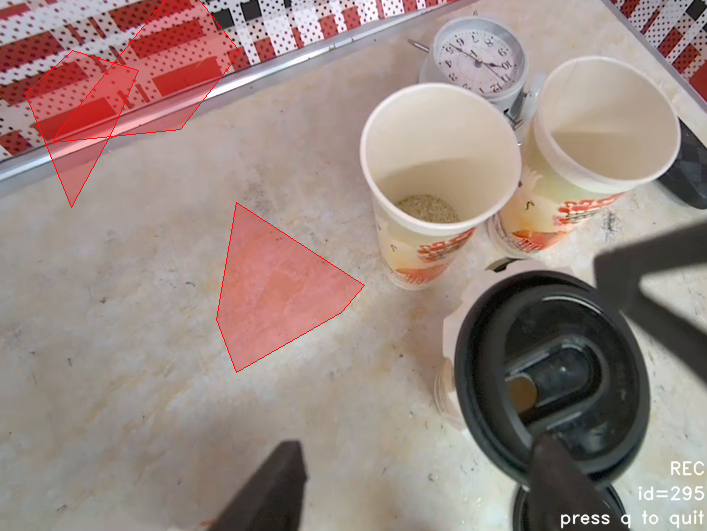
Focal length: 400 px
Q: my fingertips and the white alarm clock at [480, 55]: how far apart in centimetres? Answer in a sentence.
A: Right now, the white alarm clock at [480, 55] is 40.4 cm from the gripper tips.
